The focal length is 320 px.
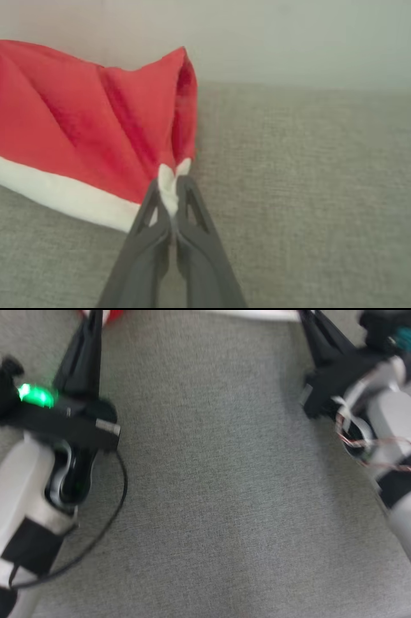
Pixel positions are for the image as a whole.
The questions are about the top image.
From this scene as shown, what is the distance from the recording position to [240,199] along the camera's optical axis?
0.135 m

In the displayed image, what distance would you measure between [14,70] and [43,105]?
35 mm

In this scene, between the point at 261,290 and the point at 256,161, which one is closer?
the point at 261,290

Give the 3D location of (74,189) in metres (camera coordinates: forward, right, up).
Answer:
(0.134, -0.058, -0.016)

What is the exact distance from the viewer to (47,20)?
0.337m

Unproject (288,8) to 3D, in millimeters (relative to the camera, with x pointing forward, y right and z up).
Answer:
(303, 76, 134)

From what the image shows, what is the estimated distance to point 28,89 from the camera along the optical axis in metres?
0.163

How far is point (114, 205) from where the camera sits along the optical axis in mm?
128

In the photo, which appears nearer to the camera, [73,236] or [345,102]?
[73,236]

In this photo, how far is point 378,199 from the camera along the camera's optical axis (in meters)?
0.138

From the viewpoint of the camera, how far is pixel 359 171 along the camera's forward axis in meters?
0.150

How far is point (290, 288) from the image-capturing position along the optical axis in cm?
10.8

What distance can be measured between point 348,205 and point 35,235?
130mm

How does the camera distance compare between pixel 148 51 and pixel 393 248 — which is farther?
pixel 148 51

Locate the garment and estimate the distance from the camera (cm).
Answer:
(29, 107), 15.8 cm

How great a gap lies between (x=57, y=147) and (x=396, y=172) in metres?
0.159

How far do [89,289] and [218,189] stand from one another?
2.59 inches

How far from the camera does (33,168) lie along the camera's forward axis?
141 mm
